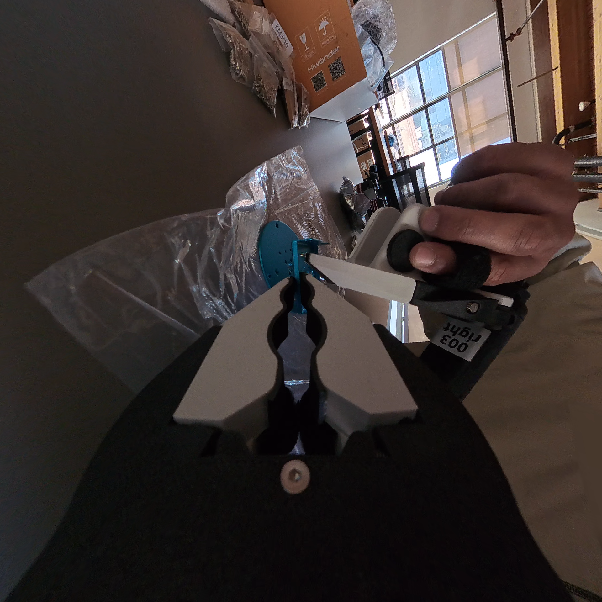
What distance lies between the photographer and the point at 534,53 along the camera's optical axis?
13.254 feet

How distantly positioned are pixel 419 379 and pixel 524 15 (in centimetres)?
706.1

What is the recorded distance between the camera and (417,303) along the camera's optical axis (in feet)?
0.488

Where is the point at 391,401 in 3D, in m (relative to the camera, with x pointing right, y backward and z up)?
(0.024, -0.068, -0.027)

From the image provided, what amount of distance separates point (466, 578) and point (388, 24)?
0.709 metres

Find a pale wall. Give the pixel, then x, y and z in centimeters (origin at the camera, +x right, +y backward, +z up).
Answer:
(433, 19), at (234.9, -447.9, 499.0)

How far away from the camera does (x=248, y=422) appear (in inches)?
2.63

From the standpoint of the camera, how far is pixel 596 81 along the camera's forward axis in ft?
10.194

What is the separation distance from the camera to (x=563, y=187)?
138mm

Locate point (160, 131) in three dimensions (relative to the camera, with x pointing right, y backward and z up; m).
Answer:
(-0.071, -0.128, 0.086)

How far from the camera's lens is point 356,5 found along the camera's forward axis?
1.499 feet

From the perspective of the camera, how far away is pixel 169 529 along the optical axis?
0.043 meters

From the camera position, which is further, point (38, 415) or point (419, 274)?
point (419, 274)

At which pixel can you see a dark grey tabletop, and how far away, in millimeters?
[97,136], 100 millimeters

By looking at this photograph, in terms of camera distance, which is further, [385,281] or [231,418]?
[385,281]

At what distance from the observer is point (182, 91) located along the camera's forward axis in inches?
5.83

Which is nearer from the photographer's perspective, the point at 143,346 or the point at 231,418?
the point at 231,418

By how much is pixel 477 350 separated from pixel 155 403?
223 millimetres

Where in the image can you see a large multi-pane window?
[436,120]

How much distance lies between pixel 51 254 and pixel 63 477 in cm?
6.6
